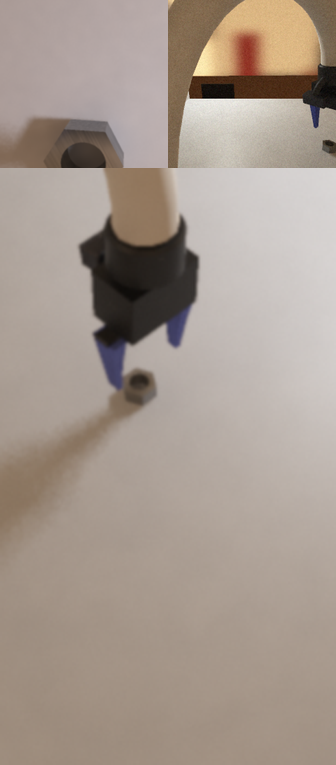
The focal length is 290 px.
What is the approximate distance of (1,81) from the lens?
0.15 m

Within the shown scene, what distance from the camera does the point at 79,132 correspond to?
12.7cm

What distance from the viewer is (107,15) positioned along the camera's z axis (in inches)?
5.31

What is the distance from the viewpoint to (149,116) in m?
0.14

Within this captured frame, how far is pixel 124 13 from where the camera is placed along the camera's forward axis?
0.13 metres

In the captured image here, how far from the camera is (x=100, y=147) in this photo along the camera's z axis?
12.7cm

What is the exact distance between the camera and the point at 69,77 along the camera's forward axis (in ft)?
0.47

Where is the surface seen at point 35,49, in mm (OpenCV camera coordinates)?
(-23, -17, 142)

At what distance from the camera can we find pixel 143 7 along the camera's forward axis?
0.433 feet

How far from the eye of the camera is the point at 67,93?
143 millimetres
